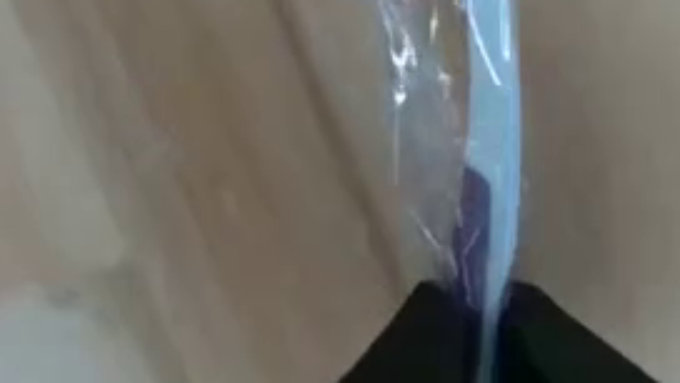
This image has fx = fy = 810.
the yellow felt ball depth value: Yellow felt ball not found.
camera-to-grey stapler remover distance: Grey stapler remover not visible.
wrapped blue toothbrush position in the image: column 461, row 51
